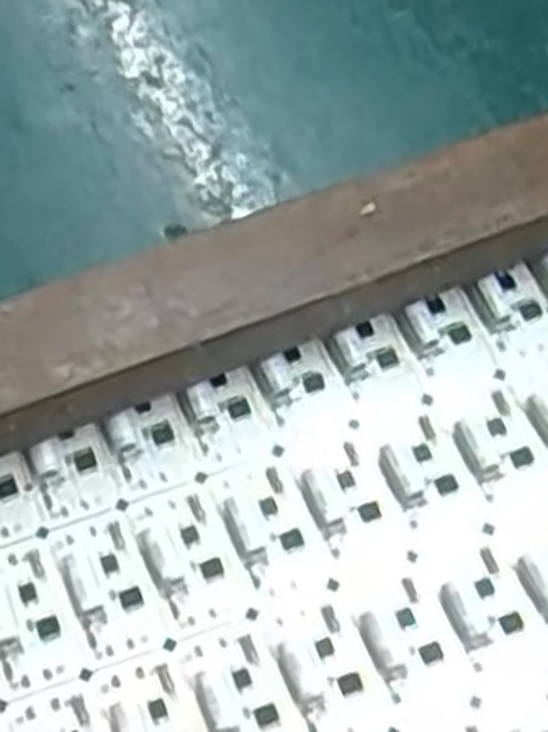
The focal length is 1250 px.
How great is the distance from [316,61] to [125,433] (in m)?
0.12

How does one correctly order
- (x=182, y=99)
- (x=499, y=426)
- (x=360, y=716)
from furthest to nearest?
(x=182, y=99)
(x=499, y=426)
(x=360, y=716)

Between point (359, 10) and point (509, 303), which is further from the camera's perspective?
point (359, 10)

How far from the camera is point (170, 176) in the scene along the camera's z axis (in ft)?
1.11

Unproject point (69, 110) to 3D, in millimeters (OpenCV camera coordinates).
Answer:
(-57, -72, 347)

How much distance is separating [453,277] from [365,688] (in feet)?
0.33

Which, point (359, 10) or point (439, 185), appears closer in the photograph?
point (439, 185)

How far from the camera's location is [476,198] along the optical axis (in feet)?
1.03

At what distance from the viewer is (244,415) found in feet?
1.01

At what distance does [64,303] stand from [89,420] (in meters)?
0.03

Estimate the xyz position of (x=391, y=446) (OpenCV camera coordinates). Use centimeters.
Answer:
(2.8, 1.9, 30.5)

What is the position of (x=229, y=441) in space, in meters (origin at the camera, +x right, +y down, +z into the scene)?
(-0.011, 0.018, 0.307)

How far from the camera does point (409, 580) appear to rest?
294 millimetres

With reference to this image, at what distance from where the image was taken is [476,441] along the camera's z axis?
0.31 metres

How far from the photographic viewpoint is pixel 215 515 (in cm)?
29.9

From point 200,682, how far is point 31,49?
0.18m

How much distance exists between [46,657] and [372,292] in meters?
0.11

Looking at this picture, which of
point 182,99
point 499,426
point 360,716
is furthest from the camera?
point 182,99

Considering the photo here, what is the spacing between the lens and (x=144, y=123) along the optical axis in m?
0.35

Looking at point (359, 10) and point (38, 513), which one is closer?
point (38, 513)

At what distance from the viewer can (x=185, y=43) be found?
0.36 m

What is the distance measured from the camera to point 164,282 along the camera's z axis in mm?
302
